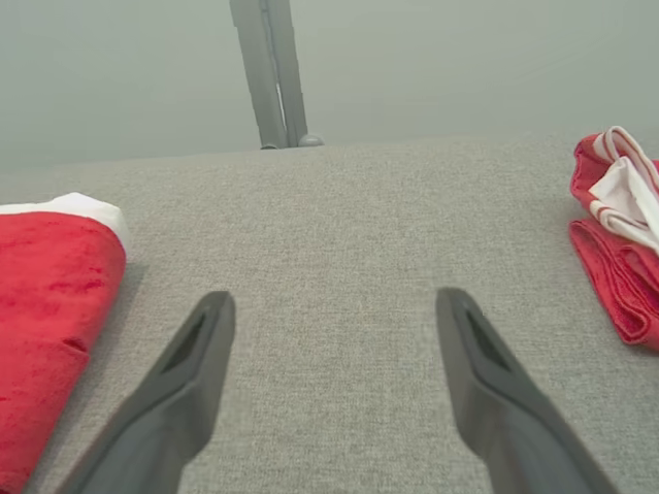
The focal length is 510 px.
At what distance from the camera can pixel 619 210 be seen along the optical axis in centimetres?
24.4

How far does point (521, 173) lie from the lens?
335mm

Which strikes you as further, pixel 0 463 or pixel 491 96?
pixel 491 96

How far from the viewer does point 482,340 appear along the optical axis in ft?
0.303

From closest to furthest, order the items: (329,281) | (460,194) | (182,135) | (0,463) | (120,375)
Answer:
(0,463) → (120,375) → (329,281) → (460,194) → (182,135)

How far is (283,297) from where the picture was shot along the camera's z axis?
0.836 ft

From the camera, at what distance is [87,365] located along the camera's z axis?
21.7 cm

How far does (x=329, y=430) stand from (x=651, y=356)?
0.448 ft

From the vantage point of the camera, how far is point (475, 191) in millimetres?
322

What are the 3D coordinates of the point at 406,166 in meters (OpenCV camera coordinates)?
(0.054, -0.056, 0.361)

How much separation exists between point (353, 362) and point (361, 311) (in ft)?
0.101

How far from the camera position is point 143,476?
0.223ft

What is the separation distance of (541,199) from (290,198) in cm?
15.5

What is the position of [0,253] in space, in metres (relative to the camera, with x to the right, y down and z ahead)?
(-0.155, 0.003, 0.235)

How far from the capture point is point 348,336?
23.1 centimetres

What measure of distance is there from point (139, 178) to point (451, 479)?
313 millimetres

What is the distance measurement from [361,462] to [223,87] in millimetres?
582

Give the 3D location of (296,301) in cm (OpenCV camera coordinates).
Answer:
(-1.6, 2.7, 25.2)

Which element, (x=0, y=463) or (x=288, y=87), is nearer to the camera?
(x=0, y=463)

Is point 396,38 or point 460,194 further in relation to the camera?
point 396,38

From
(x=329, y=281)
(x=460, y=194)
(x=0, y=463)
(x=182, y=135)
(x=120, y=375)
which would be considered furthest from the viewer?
(x=182, y=135)

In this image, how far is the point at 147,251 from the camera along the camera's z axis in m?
0.300

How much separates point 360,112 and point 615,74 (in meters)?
0.305
